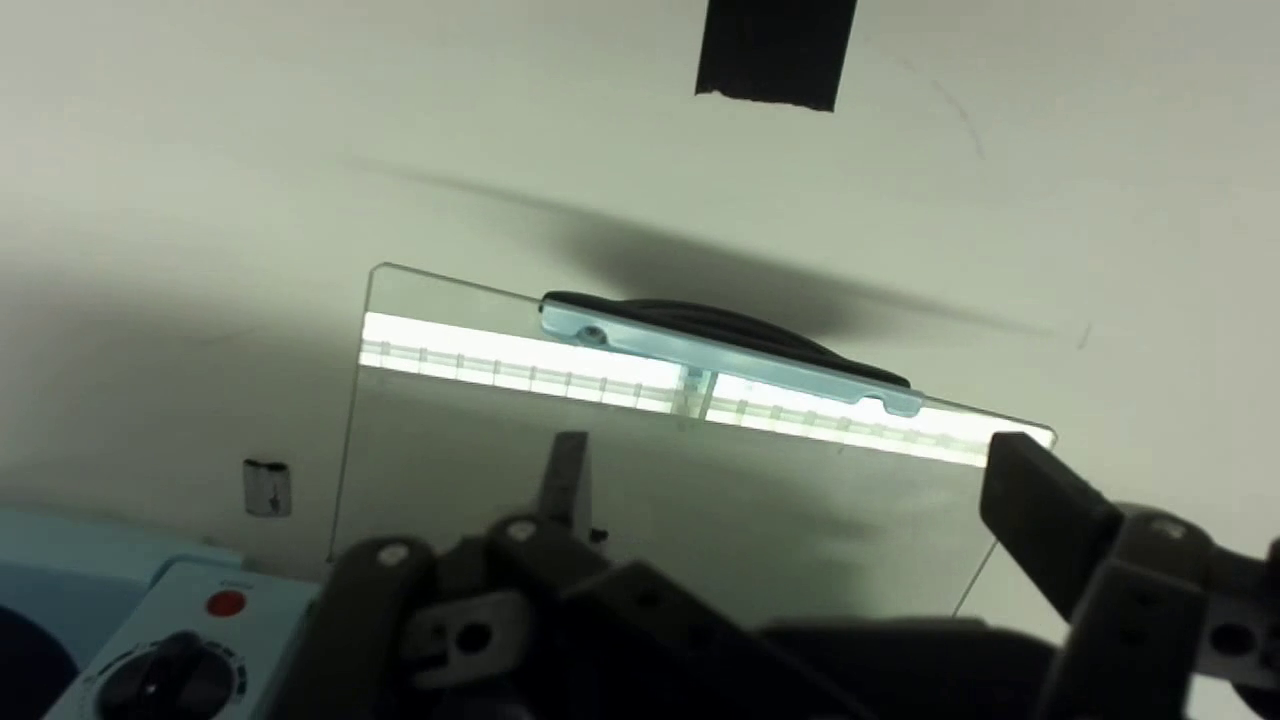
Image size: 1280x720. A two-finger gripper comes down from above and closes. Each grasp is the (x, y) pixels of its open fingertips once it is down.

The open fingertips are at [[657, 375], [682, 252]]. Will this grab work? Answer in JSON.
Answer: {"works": true}

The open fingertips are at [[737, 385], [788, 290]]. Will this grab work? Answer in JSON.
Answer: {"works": true}

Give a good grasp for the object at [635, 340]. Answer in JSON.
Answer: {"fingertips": [[714, 379], [756, 283]]}

